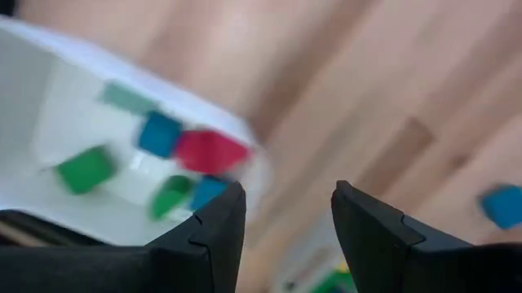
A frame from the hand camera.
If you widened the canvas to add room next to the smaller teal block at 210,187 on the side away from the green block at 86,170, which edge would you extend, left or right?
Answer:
Right
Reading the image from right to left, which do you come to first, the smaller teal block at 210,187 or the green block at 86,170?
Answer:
The smaller teal block
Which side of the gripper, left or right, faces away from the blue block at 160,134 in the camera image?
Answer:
Right
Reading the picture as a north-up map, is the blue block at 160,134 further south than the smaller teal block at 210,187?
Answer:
No
